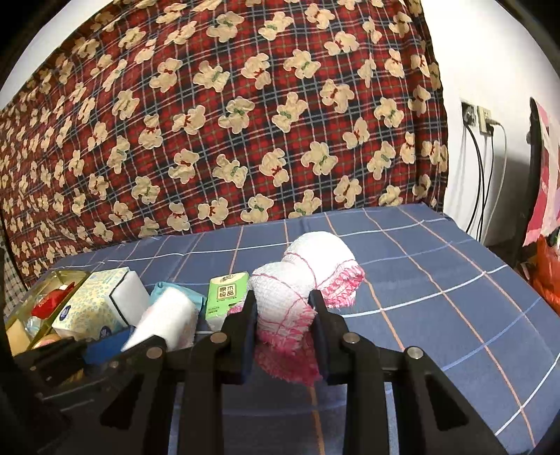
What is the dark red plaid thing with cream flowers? A floral fabric-covered panel or backrest
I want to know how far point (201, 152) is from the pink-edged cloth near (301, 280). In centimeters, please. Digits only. 37.9
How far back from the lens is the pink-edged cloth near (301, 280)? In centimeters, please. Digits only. 10.8
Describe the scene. A black gripper holds a crumpled white and pink cloth above a table with a dark blue striped or checked covering. Several items, including a green package and a white patterned container, sit on the left side. Behind the table is a dark red plaid surface with cream flowers, next to a white wall with cables.
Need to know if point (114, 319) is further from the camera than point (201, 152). no
